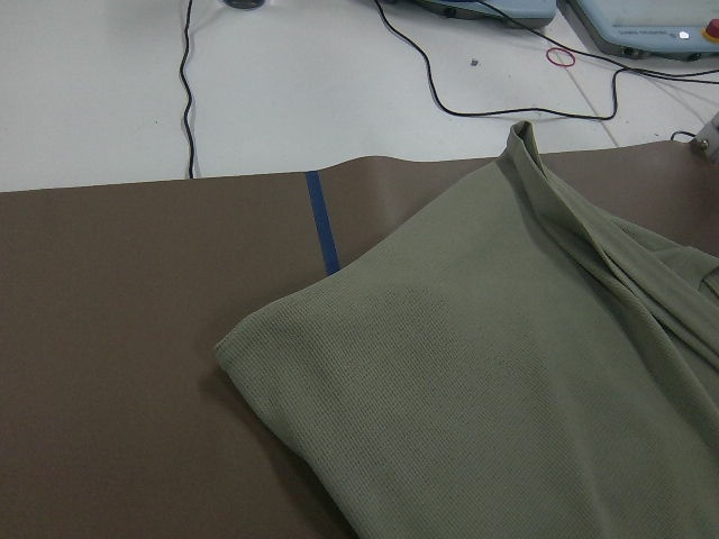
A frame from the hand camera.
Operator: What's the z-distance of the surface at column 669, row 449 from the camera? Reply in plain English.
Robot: From where the picture was taken, the surface at column 669, row 449 is about 32.4 cm away.
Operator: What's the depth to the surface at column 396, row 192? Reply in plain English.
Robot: The surface at column 396, row 192 has a depth from the camera of 41.3 cm.
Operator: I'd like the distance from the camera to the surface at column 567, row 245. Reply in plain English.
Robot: From the viewpoint of this photo, the surface at column 567, row 245 is 39.8 cm away.
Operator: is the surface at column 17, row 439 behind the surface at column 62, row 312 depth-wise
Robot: nope
